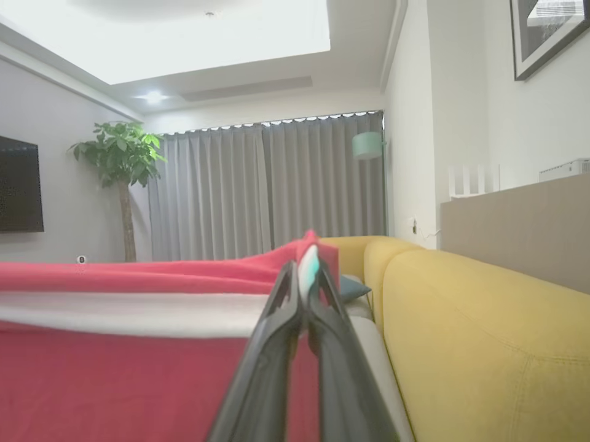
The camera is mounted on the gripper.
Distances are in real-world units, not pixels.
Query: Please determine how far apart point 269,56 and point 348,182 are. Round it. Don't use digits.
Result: one hundred fifty-six centimetres
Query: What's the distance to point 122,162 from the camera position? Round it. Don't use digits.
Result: three hundred fifteen centimetres
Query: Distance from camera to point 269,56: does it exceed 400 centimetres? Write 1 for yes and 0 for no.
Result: 0
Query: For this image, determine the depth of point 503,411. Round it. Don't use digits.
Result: thirty-three centimetres
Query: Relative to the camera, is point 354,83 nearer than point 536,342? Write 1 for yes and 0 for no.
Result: 0
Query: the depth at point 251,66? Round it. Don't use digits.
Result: three hundred eight centimetres
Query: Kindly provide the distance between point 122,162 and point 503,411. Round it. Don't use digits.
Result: three hundred fifty-six centimetres
